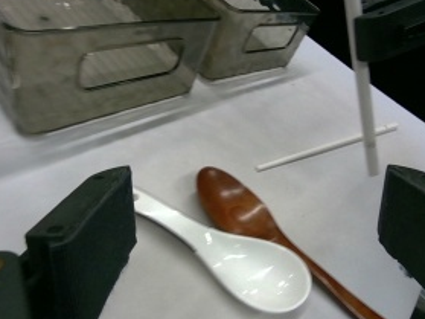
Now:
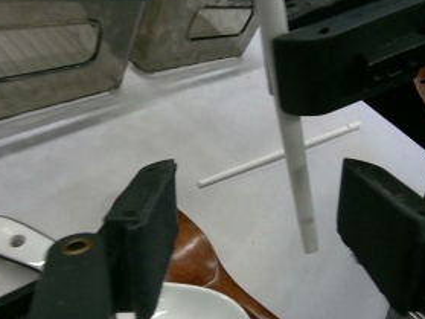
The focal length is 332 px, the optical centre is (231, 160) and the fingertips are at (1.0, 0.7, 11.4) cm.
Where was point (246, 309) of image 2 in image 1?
[301, 261]
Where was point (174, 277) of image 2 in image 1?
[243, 232]
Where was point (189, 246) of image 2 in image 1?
[253, 212]
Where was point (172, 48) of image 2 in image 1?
[231, 59]
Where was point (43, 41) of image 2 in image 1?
[141, 56]
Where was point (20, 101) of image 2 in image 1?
[123, 101]
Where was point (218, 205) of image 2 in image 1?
[273, 185]
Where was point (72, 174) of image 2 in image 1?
[161, 156]
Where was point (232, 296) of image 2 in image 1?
[290, 250]
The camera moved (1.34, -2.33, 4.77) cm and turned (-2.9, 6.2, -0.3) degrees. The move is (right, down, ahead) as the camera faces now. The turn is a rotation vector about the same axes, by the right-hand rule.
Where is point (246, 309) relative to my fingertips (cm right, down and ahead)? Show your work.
Match in image 1: (301, 261)
Lens distortion: small
Corrected for the turn = (301, 261) rotated by (2.9, -6.2, 0.3) degrees = (263, 242)
Parallax in y = 242 - 309 = -67 px
Pixels from centre = 242 - 160 = 82 px
Depth = (focal length * move down - pixels from centre * move ahead) / parallax = (332 * (-2.33) - 82 * 4.77) / (-67) = (-773.56 - 391.14) / (-67) = -1164.7 / (-67) = 17.4 cm
Right of the camera = (x - centre x) * depth / focal length = (246 - 231) * 17.4 / 332 = 0.8 cm
Down from the camera = (y - centre y) * depth / focal length = (309 - 160) * 17.4 / 332 = 7.8 cm
Offset = (right, down, depth) - fingertips = (0.8, 7.8, 17.4) - (1.0, 0.7, 11.4) = (-0.2, 7.1, 6.0) cm
Between the fingers? no
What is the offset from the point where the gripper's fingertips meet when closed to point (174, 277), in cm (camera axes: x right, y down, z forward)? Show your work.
Match in image 1: (243, 232)
Lens distortion: small
Corrected for the turn = (243, 232) rotated by (2.9, -6.2, 0.3) degrees = (207, 215)
Parallax in y = 215 - 277 = -62 px
Pixels from centre = 215 - 160 = 55 px
Depth = (focal length * move down - pixels from centre * move ahead) / parallax = (332 * (-2.33) - 55 * 4.77) / (-62) = (-773.56 - 262.35) / (-62) = -1035.91 / (-62) = 16.7 cm
Right of the camera = (x - centre x) * depth / focal length = (174 - 231) * 16.7 / 332 = -2.9 cm
Down from the camera = (y - centre y) * depth / focal length = (277 - 160) * 16.7 / 332 = 5.9 cm
Offset = (right, down, depth) - fingertips = (-2.9, 5.9, 16.7) - (1.0, 0.7, 11.4) = (-3.9, 5.2, 5.3) cm
Between the fingers? no
